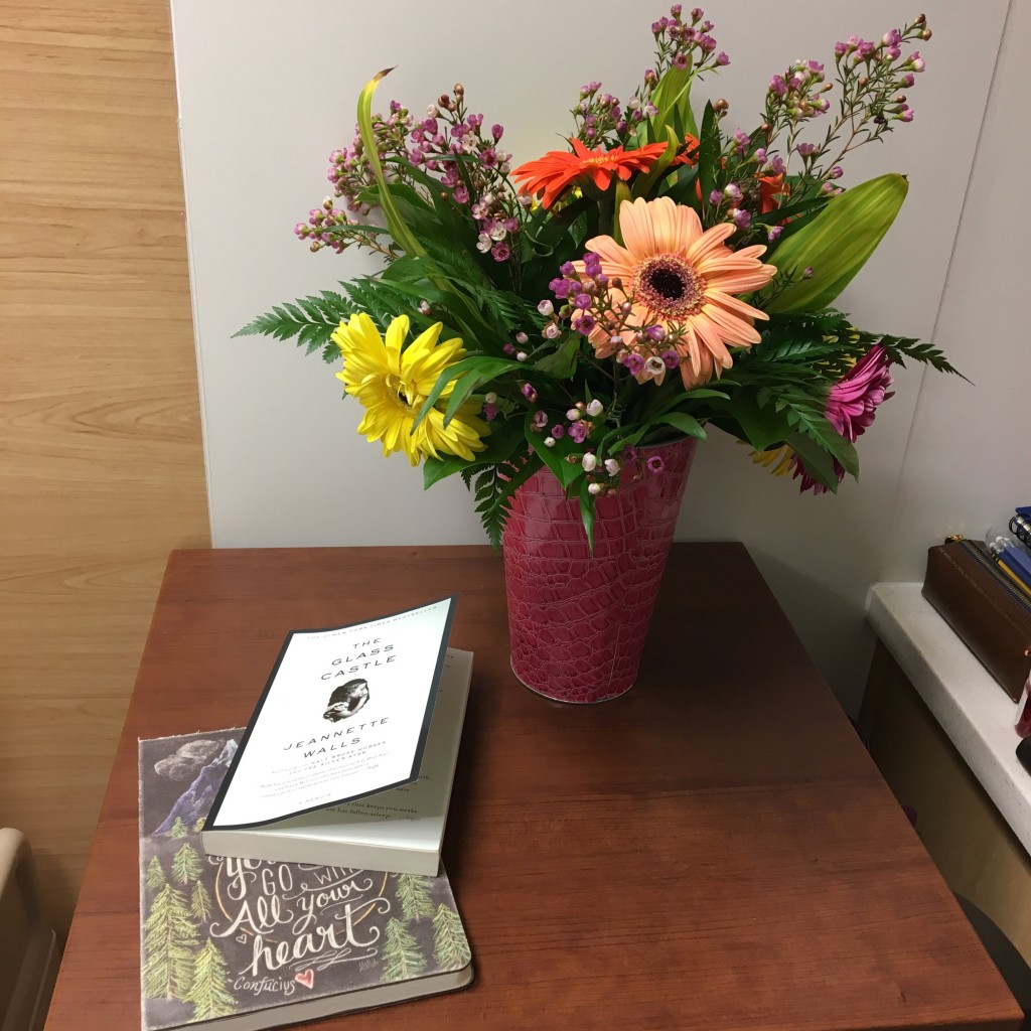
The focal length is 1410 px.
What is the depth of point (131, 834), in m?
0.865
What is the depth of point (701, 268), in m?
0.788
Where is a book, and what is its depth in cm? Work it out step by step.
Pixel: (349, 748)
Edges: (263, 858), (453, 598)
Apparent size = √((453 - 263)² + (858 - 598)²) = 322 px
Real size ≈ 19.9 cm
Distance from the camera = focal length · real size / apparent size = 1410 · 19.9 / 322 = 87.1 cm
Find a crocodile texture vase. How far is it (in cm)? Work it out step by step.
Pixel: (584, 586)
Edges: (545, 695), (647, 449)
Apparent size = √((647 - 545)² + (695 - 449)²) = 266 px
Real size ≈ 17.6 cm
Distance from the camera = focal length · real size / apparent size = 1410 · 17.6 / 266 = 93.3 cm
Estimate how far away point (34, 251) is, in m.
1.050
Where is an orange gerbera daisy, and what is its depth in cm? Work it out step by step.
Pixel: (681, 286)
Edges: (620, 205), (732, 363)
Apparent size = √((732 - 620)² + (363 - 205)²) = 194 px
Real size ≈ 10.8 cm
Distance from the camera = focal length · real size / apparent size = 1410 · 10.8 / 194 = 78.5 cm
